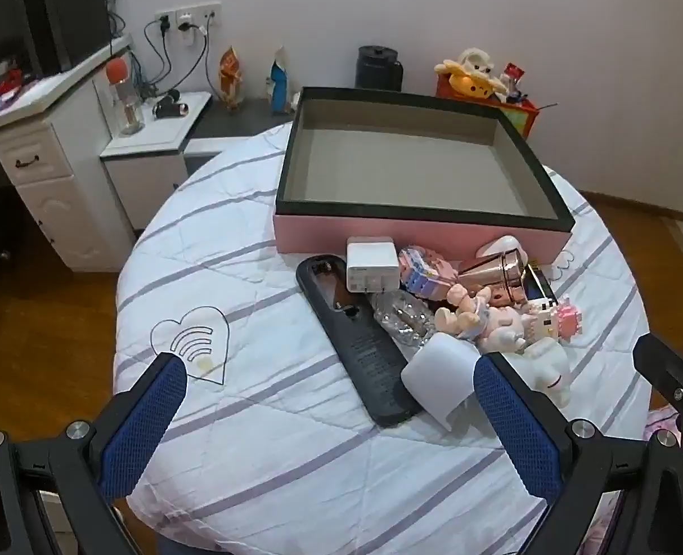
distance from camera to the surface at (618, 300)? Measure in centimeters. ~29.3 cm
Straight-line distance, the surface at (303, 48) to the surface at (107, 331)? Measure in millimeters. ~1183 mm
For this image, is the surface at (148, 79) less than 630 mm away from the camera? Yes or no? no
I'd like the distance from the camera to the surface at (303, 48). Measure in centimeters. ~99.4 cm
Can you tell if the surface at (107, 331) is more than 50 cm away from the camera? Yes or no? yes
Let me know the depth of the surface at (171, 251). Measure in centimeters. ~29.6 cm
